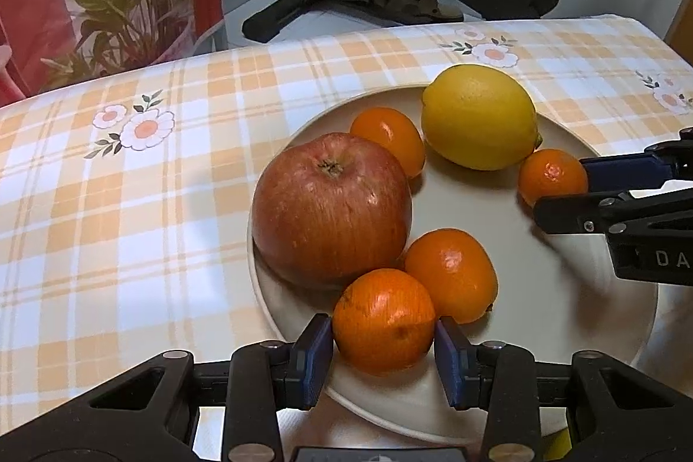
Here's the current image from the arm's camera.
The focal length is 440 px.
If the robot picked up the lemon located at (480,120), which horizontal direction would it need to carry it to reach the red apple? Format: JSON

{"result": "left"}

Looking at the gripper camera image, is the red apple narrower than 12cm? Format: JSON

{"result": true}

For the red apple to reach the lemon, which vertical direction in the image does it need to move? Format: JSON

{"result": "up"}

